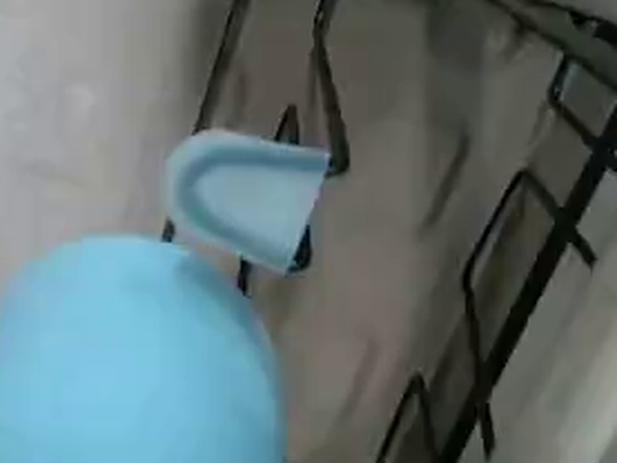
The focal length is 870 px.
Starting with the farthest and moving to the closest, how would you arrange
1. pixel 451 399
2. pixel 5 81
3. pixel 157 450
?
1. pixel 451 399
2. pixel 5 81
3. pixel 157 450

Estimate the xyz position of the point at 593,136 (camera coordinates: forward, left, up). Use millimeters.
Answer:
(306, -93, 32)

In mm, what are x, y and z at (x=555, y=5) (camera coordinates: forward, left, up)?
(290, -77, 72)

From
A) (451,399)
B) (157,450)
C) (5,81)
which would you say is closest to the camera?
(157,450)

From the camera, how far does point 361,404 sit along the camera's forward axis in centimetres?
34.0

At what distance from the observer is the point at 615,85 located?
0.147m

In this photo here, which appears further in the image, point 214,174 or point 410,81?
point 410,81

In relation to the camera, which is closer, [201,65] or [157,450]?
[157,450]

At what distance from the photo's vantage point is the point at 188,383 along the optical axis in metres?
0.136

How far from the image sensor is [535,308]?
327 mm

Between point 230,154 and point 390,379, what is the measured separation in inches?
8.42

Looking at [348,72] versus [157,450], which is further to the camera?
[348,72]

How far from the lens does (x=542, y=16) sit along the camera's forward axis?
29.1cm

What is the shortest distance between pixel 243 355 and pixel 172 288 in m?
0.018

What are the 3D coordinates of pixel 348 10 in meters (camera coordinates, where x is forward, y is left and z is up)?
(0.286, -0.012, 0.072)

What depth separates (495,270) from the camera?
32.2 cm

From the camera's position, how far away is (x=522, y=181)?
0.312 meters

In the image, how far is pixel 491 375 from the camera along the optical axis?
336 mm

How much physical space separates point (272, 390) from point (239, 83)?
0.508 feet

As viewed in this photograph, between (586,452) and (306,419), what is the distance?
0.213 m

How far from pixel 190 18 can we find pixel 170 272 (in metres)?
0.142

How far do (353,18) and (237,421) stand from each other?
7.21 inches

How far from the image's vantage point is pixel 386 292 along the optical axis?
324mm
